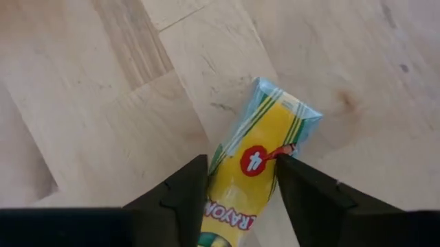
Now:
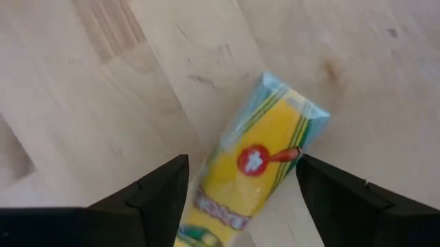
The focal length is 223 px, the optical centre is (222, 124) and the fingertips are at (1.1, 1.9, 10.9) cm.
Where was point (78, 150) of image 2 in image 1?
[100, 172]
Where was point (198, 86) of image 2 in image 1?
[221, 113]
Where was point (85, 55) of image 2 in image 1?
[116, 81]
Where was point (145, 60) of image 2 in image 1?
[172, 87]
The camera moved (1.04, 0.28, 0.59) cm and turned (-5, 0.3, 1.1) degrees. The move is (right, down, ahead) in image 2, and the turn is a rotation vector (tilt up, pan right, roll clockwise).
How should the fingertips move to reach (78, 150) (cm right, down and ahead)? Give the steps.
In image 1: (100, 172)
Lens distortion: small
With the camera's turn undone = (100, 172) rotated by (5, -0.3, -1.1) degrees = (101, 154)
Parallax in x = 101 - 78 = 23 px
Pixels from centre = 101 - 222 = -121 px
Depth = (focal length * move right - pixels from centre * move ahead) / parallax = (223 * 1.04 - (-121) * 0.59) / 23 = (231.92 - (-71.39)) / 23 = 303.31 / 23 = 13.2 cm
Right of the camera = (x - centre x) * depth / focal length = (78 - 222) * 13.2 / 223 = -8.5 cm
Down from the camera = (y - centre y) * depth / focal length = (150 - 124) * 13.2 / 223 = 1.5 cm
From the fingertips = (right, down, depth) - fingertips = (-8.5, 1.5, 13.2) - (1.1, 1.9, 10.9) = (-9.6, -0.4, 2.3) cm
Between the fingers? no
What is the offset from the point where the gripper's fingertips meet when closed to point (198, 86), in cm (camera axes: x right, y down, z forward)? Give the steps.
In image 1: (221, 113)
Lens distortion: small
With the camera's turn undone = (221, 113) rotated by (5, -0.3, -1.1) degrees = (219, 93)
Parallax in x = 219 - 198 = 21 px
Pixels from centre = 219 - 222 = -3 px
Depth = (focal length * move right - pixels from centre * move ahead) / parallax = (223 * 1.04 - (-3) * 0.59) / 21 = (231.92 - (-1.77)) / 21 = 233.69 / 21 = 11.1 cm
Right of the camera = (x - centre x) * depth / focal length = (198 - 222) * 11.1 / 223 = -1.2 cm
Down from the camera = (y - centre y) * depth / focal length = (86 - 124) * 11.1 / 223 = -1.9 cm
From the fingertips = (right, down, depth) - fingertips = (-1.2, -1.9, 11.1) - (1.1, 1.9, 10.9) = (-2.3, -3.8, 0.2) cm
Between the fingers? no
